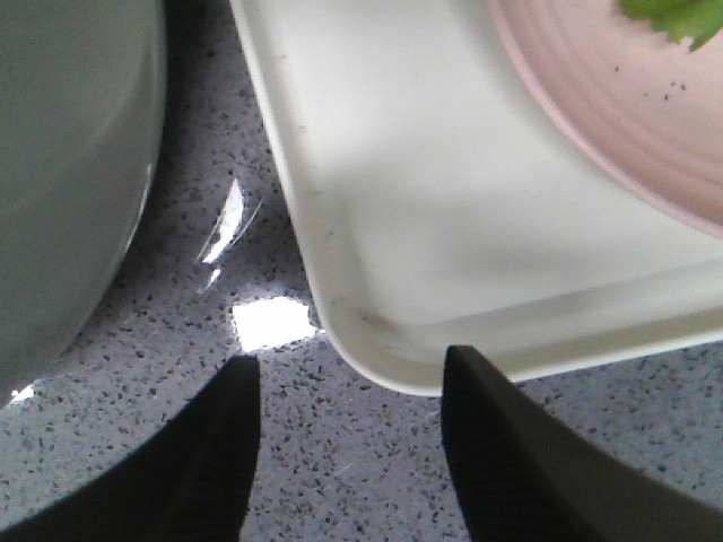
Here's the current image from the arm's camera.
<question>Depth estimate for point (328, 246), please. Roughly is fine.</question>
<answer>172 millimetres</answer>
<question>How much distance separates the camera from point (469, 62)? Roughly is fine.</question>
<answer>162 millimetres</answer>
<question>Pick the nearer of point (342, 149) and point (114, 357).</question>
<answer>point (342, 149)</answer>
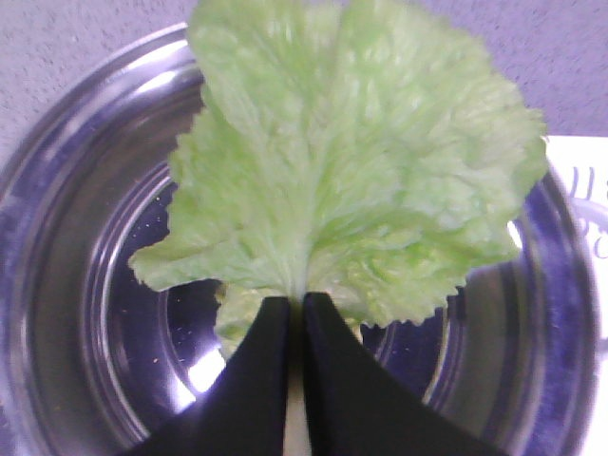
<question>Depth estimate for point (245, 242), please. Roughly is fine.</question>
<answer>122 millimetres</answer>
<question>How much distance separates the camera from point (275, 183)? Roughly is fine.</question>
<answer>120 millimetres</answer>
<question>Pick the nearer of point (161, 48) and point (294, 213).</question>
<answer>point (294, 213)</answer>
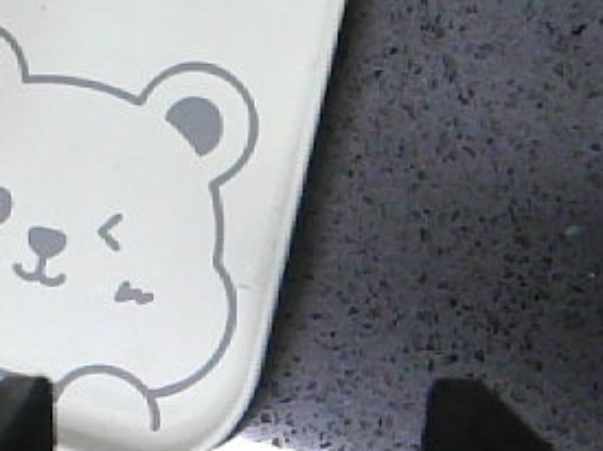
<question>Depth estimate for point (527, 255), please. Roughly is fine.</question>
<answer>284 millimetres</answer>
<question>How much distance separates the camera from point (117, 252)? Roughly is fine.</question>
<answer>300 millimetres</answer>
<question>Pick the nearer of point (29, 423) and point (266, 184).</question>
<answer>point (29, 423)</answer>
